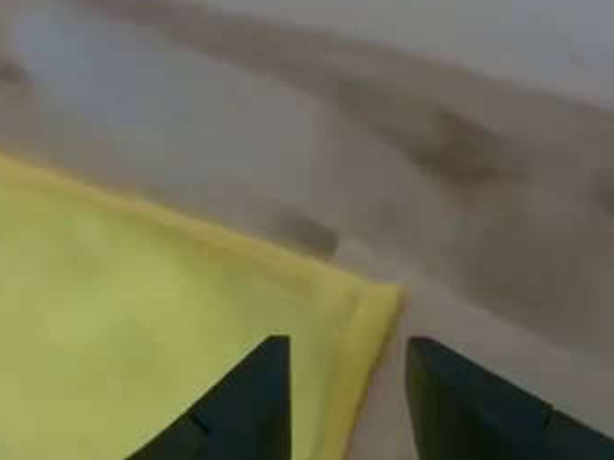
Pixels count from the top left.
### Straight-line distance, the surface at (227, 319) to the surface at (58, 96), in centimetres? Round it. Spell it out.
Eleven centimetres.

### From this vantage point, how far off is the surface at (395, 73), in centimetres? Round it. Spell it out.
Seventeen centimetres.

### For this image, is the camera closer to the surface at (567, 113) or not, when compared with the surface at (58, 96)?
Yes.

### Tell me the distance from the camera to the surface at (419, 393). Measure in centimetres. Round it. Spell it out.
Ten centimetres.

